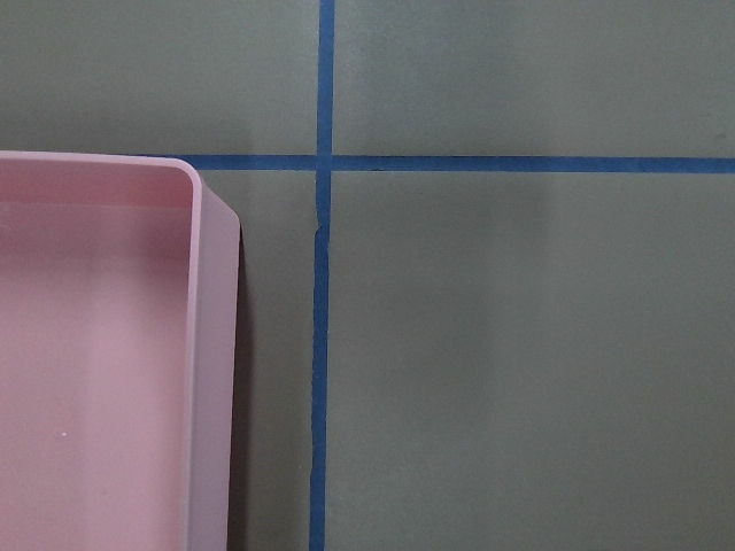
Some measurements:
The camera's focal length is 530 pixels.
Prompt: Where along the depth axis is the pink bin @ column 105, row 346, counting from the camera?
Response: It's 35.5 cm away.

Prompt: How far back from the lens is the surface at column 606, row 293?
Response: Somewhere near 35.2 cm.

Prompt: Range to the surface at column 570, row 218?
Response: Maybe 35.3 cm.

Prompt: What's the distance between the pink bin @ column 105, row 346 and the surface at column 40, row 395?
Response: They're about 5.5 cm apart.

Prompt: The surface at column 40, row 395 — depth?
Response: 35.5 cm or so.

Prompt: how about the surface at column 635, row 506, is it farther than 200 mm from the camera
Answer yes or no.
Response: Yes

